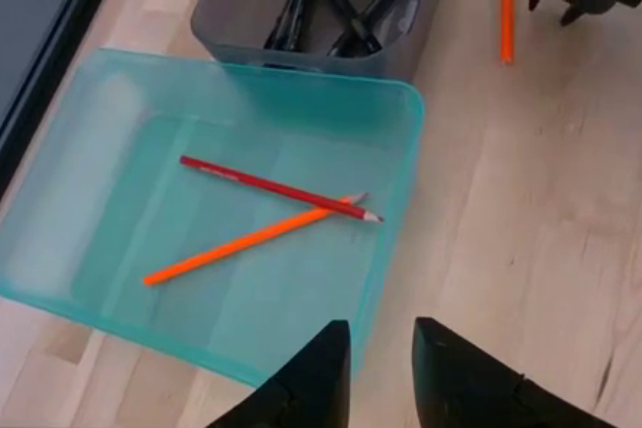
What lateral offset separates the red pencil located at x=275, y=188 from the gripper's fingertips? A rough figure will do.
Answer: 5 cm left.
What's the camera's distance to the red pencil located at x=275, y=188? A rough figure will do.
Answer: 34 cm.
